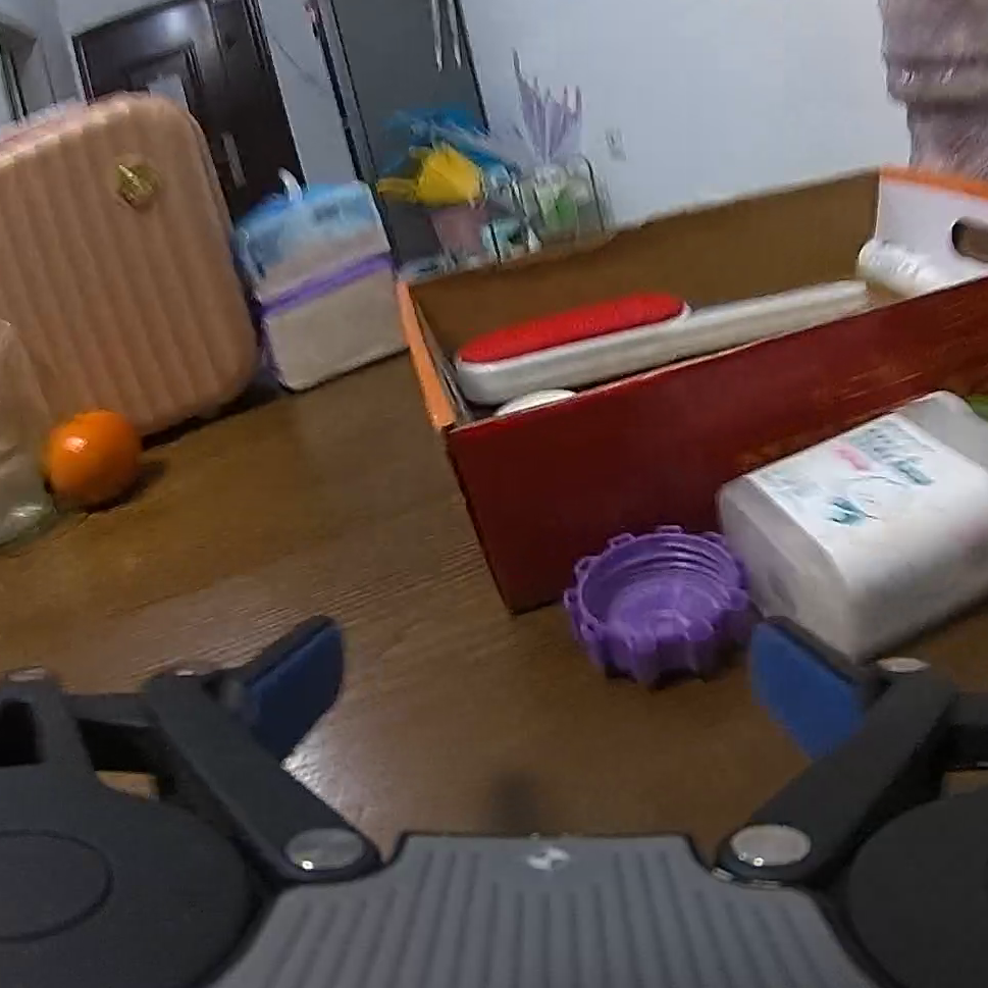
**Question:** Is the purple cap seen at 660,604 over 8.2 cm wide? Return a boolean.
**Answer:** false

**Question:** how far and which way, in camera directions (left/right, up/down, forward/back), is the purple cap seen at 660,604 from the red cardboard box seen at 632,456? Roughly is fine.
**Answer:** 1 cm to the right / 4 cm down / 2 cm back

